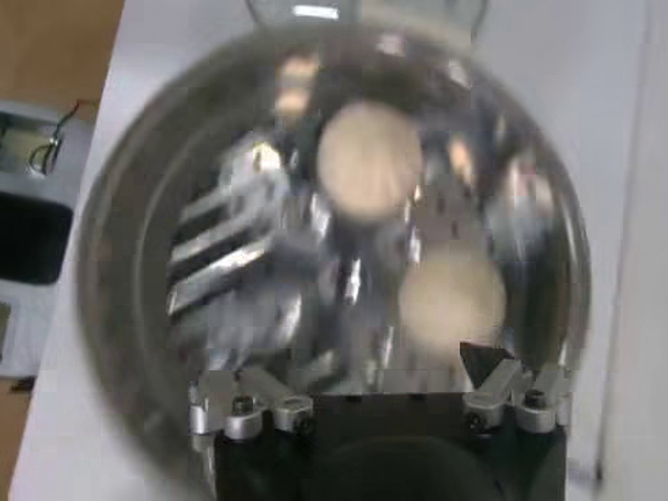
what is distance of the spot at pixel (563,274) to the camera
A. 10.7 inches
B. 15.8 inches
A. 10.7 inches
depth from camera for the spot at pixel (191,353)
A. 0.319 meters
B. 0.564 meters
A. 0.319 meters
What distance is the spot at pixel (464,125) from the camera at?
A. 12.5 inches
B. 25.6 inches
A. 12.5 inches
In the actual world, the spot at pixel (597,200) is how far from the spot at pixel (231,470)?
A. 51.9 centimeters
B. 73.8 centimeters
A. 51.9 centimeters
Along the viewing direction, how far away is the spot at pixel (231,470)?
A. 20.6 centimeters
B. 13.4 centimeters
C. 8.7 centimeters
B. 13.4 centimeters
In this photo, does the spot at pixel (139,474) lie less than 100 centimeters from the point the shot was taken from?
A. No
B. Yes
B. Yes
